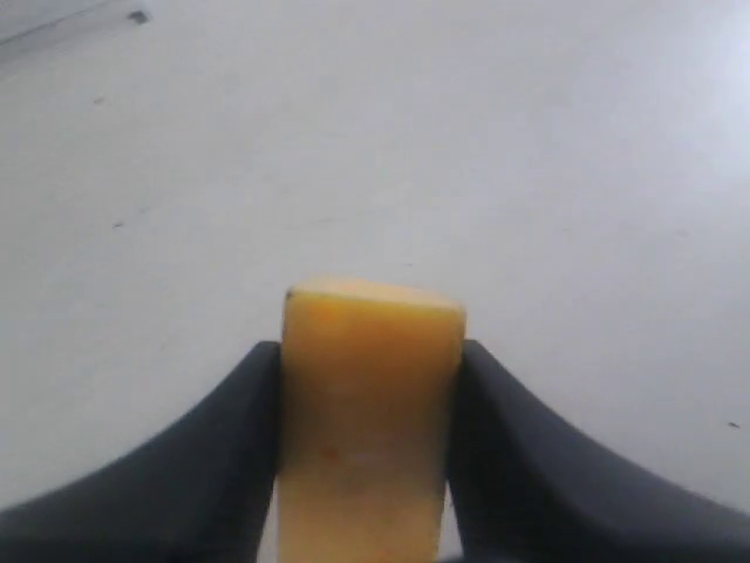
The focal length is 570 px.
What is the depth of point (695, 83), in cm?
29.3
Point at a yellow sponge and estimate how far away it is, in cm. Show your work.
Pixel: (370, 351)
Opposite edges: (283, 418), (447, 433)
Size in the image = sqrt((447 - 283)^2 + (433 - 418)^2) = 165 px
Actual size: about 3.0 cm
Distance from the camera = focal length * actual size / size in the image = 570 * 3.0 / 165 = 10.4 cm
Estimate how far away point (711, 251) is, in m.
0.250
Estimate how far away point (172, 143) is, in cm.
25.2
